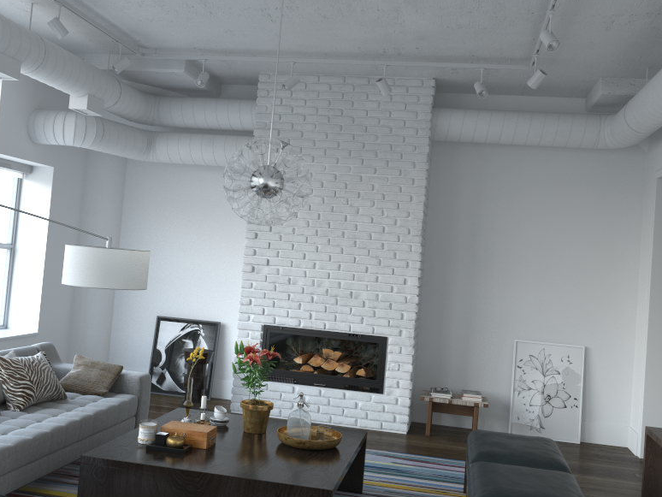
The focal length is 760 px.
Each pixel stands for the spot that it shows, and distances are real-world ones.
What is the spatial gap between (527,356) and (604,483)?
1649mm

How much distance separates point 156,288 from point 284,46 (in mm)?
3035

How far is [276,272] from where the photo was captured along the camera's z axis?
23.2 ft

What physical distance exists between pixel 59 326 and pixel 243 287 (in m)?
1.96

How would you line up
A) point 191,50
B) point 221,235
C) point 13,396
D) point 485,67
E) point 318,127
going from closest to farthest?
point 13,396 → point 485,67 → point 191,50 → point 318,127 → point 221,235

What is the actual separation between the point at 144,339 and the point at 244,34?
3.51 meters

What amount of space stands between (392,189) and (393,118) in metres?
0.66

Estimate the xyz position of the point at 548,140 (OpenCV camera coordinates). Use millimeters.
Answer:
(1967, -976, 6856)

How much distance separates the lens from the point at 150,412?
22.4 ft

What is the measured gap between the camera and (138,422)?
559 cm

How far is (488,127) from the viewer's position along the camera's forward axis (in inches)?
271

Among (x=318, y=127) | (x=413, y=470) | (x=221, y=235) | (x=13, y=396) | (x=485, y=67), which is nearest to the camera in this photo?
(x=13, y=396)

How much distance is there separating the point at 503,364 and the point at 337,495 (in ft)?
9.63

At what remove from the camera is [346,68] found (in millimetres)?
6803

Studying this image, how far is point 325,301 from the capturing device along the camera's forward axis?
6.99 m

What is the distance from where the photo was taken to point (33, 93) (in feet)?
22.1

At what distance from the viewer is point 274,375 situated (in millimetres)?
7053

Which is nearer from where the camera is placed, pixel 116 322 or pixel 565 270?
pixel 565 270

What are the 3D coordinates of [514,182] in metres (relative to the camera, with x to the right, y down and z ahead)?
(1.77, -0.64, 7.31)

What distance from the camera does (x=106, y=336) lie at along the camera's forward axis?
7907 millimetres

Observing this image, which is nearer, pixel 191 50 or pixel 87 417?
pixel 87 417

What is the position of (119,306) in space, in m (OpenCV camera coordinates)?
(-2.22, 0.61, 7.96)

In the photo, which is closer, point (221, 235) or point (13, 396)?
point (13, 396)
